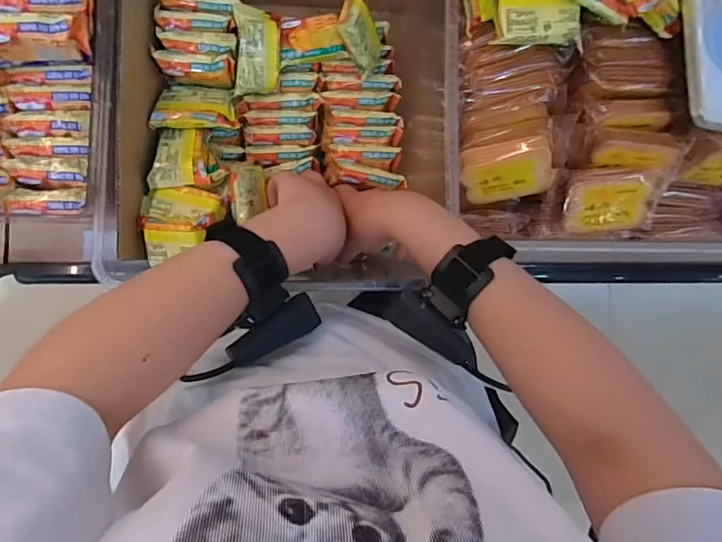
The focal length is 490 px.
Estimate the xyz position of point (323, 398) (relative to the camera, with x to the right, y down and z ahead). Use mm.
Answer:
(-24, 76, 302)

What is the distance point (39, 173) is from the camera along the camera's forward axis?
371mm

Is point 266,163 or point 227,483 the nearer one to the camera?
point 227,483

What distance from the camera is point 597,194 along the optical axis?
0.438m

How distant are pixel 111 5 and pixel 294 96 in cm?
19.0

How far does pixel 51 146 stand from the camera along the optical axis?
37.5 cm

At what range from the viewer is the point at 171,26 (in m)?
0.433

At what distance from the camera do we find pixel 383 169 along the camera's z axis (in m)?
0.517

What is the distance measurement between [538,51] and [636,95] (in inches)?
3.78

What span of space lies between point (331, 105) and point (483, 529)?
0.400 meters

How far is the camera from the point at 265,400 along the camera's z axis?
0.305m

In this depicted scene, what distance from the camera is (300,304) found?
36.8 cm

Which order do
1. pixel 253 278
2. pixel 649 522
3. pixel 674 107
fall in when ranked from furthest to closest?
pixel 674 107 → pixel 253 278 → pixel 649 522

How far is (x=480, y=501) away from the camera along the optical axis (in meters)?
0.245

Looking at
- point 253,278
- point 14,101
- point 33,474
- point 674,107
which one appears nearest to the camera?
point 33,474

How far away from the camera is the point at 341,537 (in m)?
0.213

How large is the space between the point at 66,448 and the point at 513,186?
1.272ft

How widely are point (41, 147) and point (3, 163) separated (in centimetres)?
3.0

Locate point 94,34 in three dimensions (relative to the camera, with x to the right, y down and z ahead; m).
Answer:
(-0.214, -0.190, 0.365)

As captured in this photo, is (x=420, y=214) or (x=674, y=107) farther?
(x=674, y=107)

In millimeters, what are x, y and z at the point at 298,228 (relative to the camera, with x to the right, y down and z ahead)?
(-48, -32, 364)

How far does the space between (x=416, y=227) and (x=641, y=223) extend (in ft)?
0.742

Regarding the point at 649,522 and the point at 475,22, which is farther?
the point at 475,22
